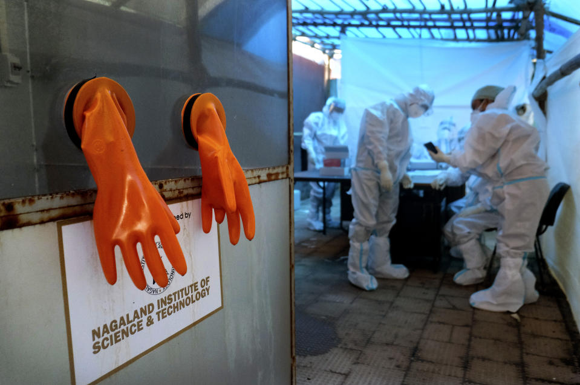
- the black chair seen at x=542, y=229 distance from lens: 4.4m
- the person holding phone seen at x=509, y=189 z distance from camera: 3.9m
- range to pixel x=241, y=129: 2.1m
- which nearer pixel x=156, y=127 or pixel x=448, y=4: Pixel x=156, y=127
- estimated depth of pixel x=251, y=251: 2.1m
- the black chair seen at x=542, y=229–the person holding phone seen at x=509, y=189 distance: 0.7m
